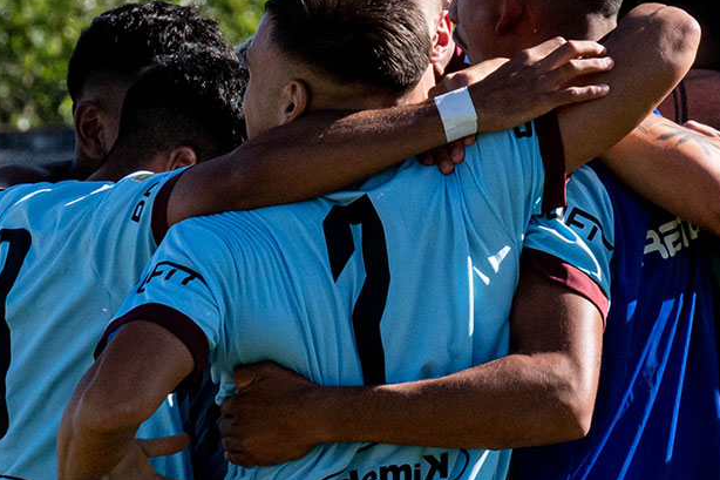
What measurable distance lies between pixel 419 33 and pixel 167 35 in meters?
1.61

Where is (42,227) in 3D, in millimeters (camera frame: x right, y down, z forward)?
(-590, -24, 7294)

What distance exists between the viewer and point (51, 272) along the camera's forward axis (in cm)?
722

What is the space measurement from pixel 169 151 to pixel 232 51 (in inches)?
20.3

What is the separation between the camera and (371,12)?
6.28 metres

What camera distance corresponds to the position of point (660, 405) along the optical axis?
6.64m

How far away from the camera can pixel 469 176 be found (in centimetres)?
625

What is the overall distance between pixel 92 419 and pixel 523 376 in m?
0.69

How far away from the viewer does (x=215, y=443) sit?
7338mm

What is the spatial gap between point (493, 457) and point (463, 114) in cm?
58

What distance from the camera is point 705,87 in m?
7.19

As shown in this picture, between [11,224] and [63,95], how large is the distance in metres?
41.7

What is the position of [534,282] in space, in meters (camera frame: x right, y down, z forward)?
(0.28, 0.07, 6.28)

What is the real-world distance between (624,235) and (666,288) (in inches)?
4.6

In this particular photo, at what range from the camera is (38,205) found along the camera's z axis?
7.37 m

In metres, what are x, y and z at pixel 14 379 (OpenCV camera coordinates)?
(-0.65, 0.26, 7.34)

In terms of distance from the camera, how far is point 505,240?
247 inches

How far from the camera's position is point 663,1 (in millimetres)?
7272
